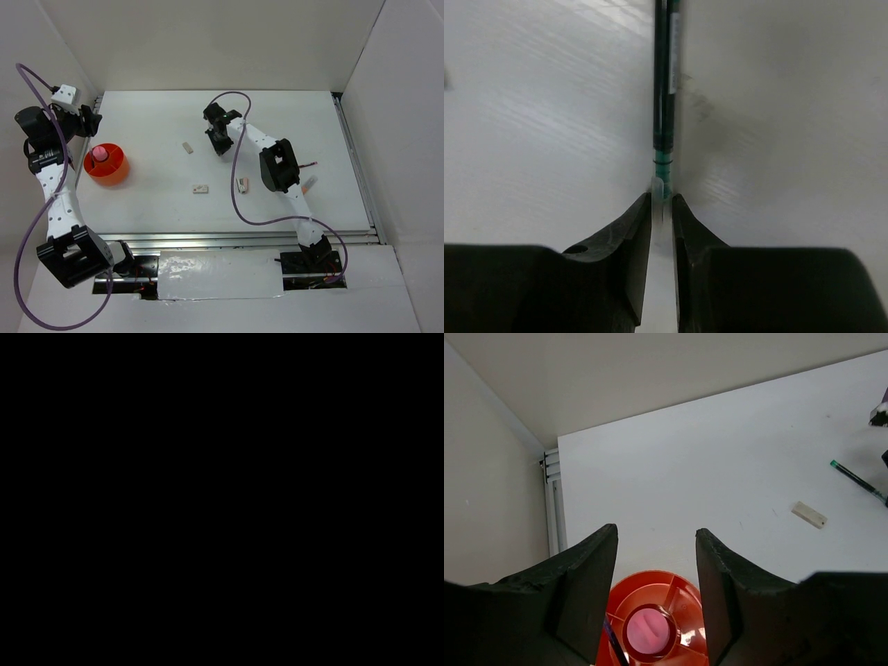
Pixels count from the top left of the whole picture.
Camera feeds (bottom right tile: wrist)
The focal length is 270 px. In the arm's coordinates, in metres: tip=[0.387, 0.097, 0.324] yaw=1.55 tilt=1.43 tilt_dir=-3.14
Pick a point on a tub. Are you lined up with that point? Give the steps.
Tub: pixel (685, 616)
Spot straight below the gripper: (684, 612)
Gap right in the picture ≈ 0.002 m
Gap up in the picture ≈ -0.004 m
Picture right, in the arm's axes = (cos(yaw), sin(yaw)) = (cos(1.55), sin(1.55)) = (0.021, 1.000)
Picture up, in the arm's axes = (-sin(yaw), cos(yaw)) = (-1.000, 0.021)
Move = gap right * picture right + gap up * picture up = 0.002 * (0.021, 1.000) + (-0.004) * (-1.000, 0.021) = (0.004, 0.002) m
New position = tip + move = (0.387, 0.097) + (0.004, 0.002) = (0.391, 0.099) m
Length of the move = sqrt(0.004^2 + 0.002^2) = 0.004 m
Lined up (within 0.02 m)? 0.004 < 0.02, so yes
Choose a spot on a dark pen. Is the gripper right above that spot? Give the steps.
Dark pen: pixel (612, 641)
Spot straight below the gripper: (684, 612)
Gap right in the picture ≈ -0.086 m
Gap up in the picture ≈ -0.039 m
Picture right, in the arm's axes = (cos(yaw), sin(yaw)) = (cos(1.55), sin(1.55)) = (0.021, 1.000)
Picture up, in the arm's axes = (-sin(yaw), cos(yaw)) = (-1.000, 0.021)
Move = gap right * picture right + gap up * picture up = -0.086 * (0.021, 1.000) + (-0.039) * (-1.000, 0.021) = (0.037, -0.087) m
New position = tip + move = (0.387, 0.097) + (0.037, -0.087) = (0.424, 0.010) m
Length of the move = sqrt(0.037^2 + (-0.087)^2) = 0.095 m
Lined up (within 0.02 m)? 0.095 >= 0.02, so no
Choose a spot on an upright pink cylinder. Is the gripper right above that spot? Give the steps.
Upright pink cylinder: pixel (648, 634)
Spot straight below the gripper: (684, 612)
Gap right in the picture ≈ -0.027 m
Gap up in the picture ≈ -0.037 m
Picture right, in the arm's axes = (cos(yaw), sin(yaw)) = (cos(1.55), sin(1.55)) = (0.021, 1.000)
Picture up, in the arm's axes = (-sin(yaw), cos(yaw)) = (-1.000, 0.021)
Move = gap right * picture right + gap up * picture up = -0.027 * (0.021, 1.000) + (-0.037) * (-1.000, 0.021) = (0.036, -0.028) m
New position = tip + move = (0.387, 0.097) + (0.036, -0.028) = (0.423, 0.069) m
Length of the move = sqrt(0.036^2 + (-0.028)^2) = 0.046 m
Lined up (within 0.02 m)? 0.046 >= 0.02, so no
